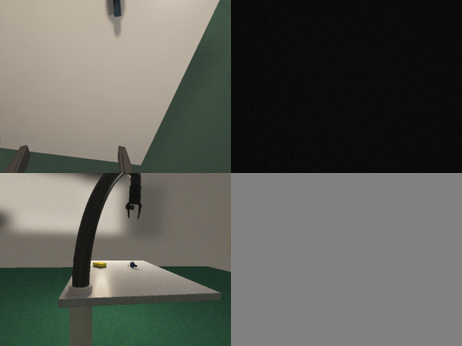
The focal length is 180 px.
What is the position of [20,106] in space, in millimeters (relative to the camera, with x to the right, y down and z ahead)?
(-275, 59, 502)

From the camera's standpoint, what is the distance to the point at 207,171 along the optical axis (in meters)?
2.09

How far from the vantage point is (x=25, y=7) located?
1.223ft

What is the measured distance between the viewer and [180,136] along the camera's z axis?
1.78 metres

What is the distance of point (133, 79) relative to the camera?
47.5 cm

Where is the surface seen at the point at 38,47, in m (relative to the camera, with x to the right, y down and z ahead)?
(-0.181, -0.090, 0.417)

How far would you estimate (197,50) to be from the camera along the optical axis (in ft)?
4.38

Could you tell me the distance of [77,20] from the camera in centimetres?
39.4

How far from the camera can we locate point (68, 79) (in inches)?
18.27

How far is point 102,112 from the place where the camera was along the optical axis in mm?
526

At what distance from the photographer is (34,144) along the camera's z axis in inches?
23.05

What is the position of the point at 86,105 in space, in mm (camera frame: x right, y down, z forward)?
(-83, 53, 510)
